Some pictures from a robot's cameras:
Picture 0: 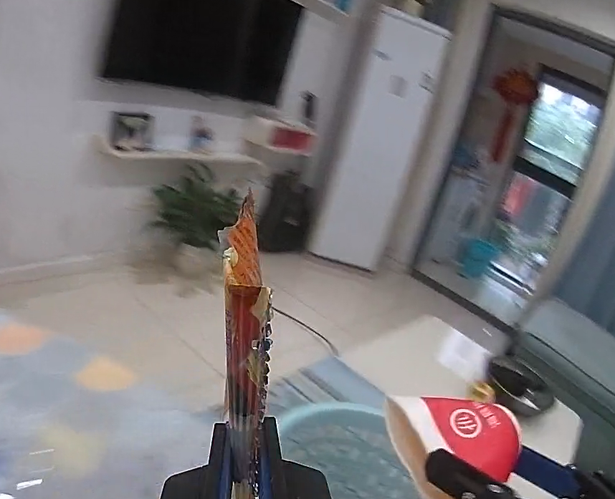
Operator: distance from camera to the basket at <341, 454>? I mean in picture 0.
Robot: Roughly 0.52m.
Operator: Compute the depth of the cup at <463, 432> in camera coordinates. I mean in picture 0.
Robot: Looks like 0.22m.
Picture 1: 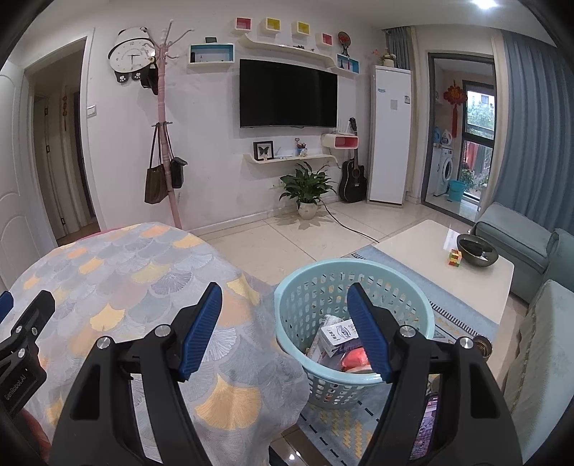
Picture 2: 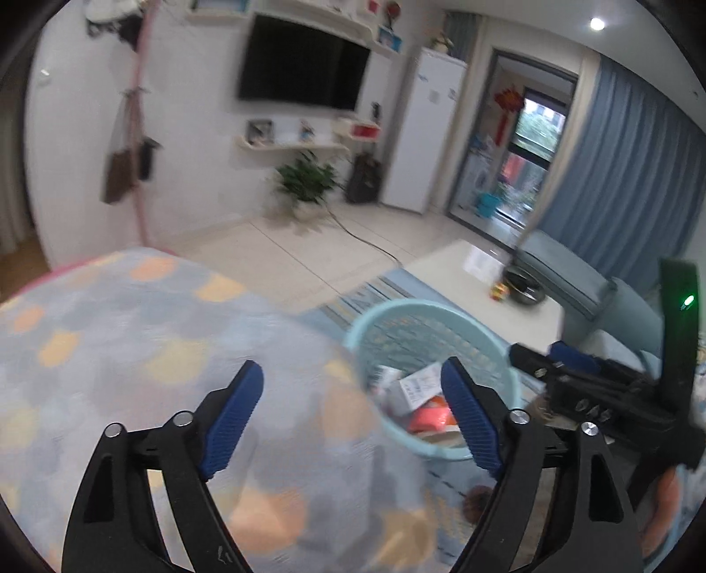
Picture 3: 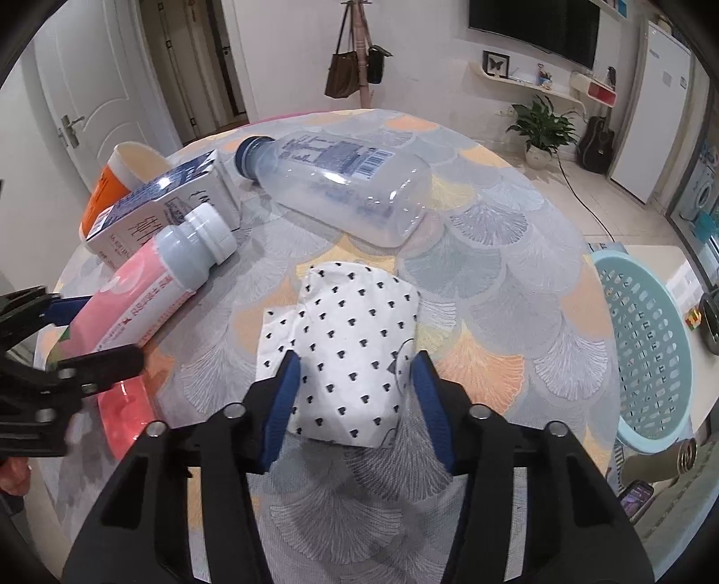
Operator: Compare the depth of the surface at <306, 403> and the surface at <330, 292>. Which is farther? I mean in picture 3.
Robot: The more distant is the surface at <330, 292>.
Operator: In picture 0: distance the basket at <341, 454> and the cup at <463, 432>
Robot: 0.35m or so.
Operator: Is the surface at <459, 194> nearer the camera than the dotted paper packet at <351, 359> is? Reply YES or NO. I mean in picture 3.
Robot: NO
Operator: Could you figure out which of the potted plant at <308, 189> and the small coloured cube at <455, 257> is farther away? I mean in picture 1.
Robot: the potted plant
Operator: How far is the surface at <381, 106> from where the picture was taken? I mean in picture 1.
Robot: Close to 2.03m.
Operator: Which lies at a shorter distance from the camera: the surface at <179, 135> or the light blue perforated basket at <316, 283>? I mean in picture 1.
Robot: The light blue perforated basket at <316, 283>.
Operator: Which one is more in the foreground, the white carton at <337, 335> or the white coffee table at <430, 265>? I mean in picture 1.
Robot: The closer one is the white carton.
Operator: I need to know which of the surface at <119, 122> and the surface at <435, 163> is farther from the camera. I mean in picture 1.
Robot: That would be the surface at <435, 163>.
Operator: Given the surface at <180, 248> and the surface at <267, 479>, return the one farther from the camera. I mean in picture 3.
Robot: The surface at <180, 248> sits farther back.
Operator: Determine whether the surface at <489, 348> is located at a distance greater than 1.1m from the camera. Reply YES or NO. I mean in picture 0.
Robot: YES
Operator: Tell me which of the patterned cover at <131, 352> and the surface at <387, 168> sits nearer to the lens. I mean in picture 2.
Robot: The closer one is the patterned cover at <131, 352>.
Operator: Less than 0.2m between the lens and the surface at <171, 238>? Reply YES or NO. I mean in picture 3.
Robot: YES
